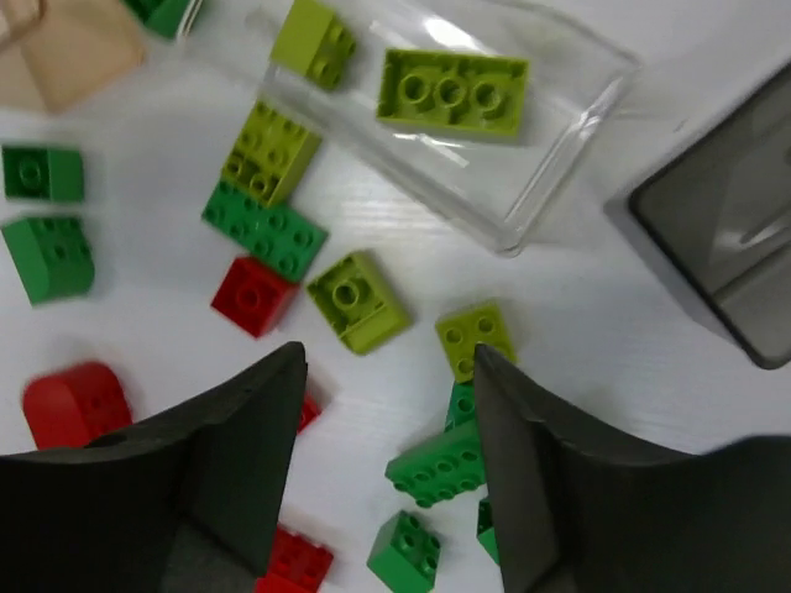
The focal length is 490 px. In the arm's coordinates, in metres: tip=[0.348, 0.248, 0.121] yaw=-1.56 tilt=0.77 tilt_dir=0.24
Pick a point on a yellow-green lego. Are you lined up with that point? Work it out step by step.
Yellow-green lego: at (314, 46)
Going straight down, the gripper lands at: (440, 305)
Offset right in the picture ≈ -0.051 m
Offset up in the picture ≈ 0.119 m
Picture right, in the arm's axes = (cos(yaw), sin(yaw)) = (cos(-1.56), sin(-1.56)) = (0.011, -1.000)
Picture up, in the arm's axes = (-sin(yaw), cos(yaw)) = (1.000, 0.011)
Move = offset right × picture right + offset up × picture up = -0.051 × (0.011, -1.000) + 0.119 × (1.000, 0.011) = (0.118, 0.052) m
Target = tip + move = (0.348, 0.248) + (0.118, 0.052) = (0.466, 0.300) m
Length of the move = √(0.118² + 0.052²) = 0.129 m
Lined up (within 0.02 m)? 0.129 ≥ 0.02, so no
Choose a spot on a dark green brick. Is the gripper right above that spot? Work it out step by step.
Dark green brick: at (51, 250)
Going straight down, the gripper lands at: (440, 305)
Offset right in the picture ≈ -0.208 m
Offset up in the picture ≈ 0.028 m
Picture right, in the arm's axes = (cos(yaw), sin(yaw)) = (cos(-1.56), sin(-1.56)) = (0.011, -1.000)
Picture up, in the arm's axes = (-sin(yaw), cos(yaw)) = (1.000, 0.011)
Move = offset right × picture right + offset up × picture up = -0.208 × (0.011, -1.000) + 0.028 × (1.000, 0.011) = (0.026, 0.208) m
Target = tip + move = (0.348, 0.248) + (0.026, 0.208) = (0.374, 0.456) m
Length of the move = √(0.026² + 0.208²) = 0.210 m
Lined up (within 0.02 m)? 0.210 ≥ 0.02, so no
